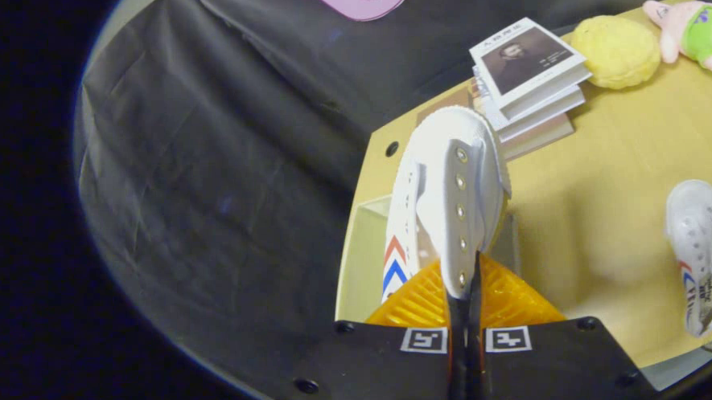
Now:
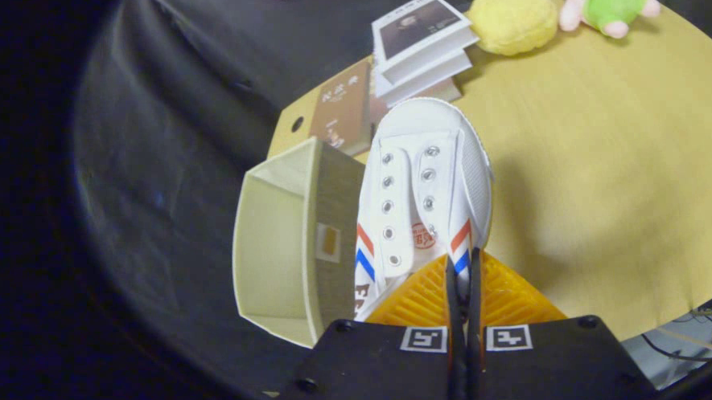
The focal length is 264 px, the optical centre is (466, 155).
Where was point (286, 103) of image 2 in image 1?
[375, 126]
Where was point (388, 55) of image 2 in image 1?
[501, 89]
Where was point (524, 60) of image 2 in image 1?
[631, 94]
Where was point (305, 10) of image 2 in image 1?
[392, 33]
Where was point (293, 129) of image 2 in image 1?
[387, 154]
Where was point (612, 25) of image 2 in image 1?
[711, 58]
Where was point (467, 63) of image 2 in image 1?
[581, 99]
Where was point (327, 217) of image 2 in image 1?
hidden
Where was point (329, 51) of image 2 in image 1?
[421, 76]
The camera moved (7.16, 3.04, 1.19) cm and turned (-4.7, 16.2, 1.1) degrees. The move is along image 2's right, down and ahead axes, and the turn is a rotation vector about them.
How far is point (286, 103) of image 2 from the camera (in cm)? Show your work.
Same point in image 1: (375, 126)
Lens distortion: too large to triangulate
Estimated depth ≈ 88.8 cm
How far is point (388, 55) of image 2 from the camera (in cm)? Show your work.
Same point in image 1: (501, 89)
Lens distortion: too large to triangulate
Estimated depth ≈ 40.5 cm
